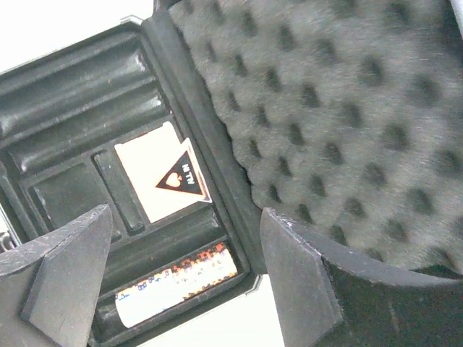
> How far is the triangle at column 179, row 181 from where the fingertips are? Roughly is fine.
173 mm
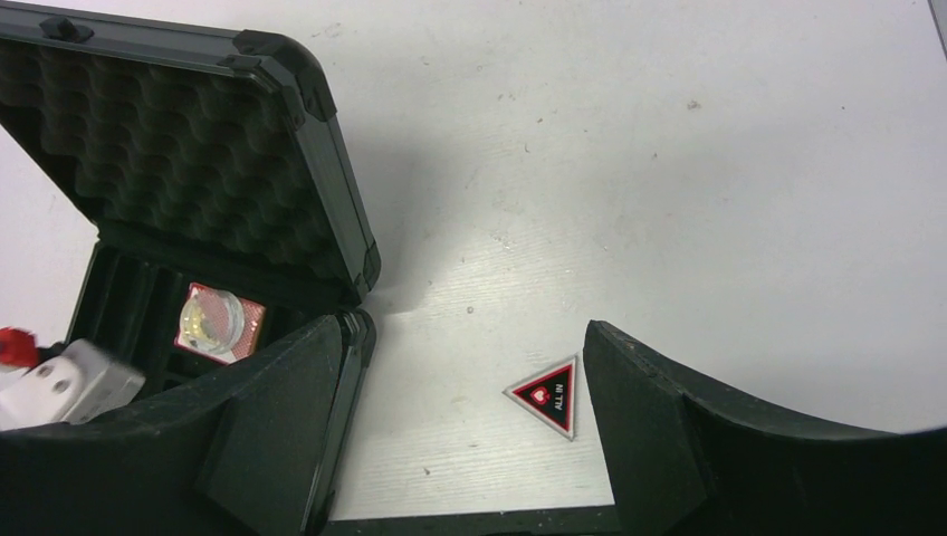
> How far is the triangle at column 541, row 393 from where the fingertips are? Roughly is fine.
287 mm
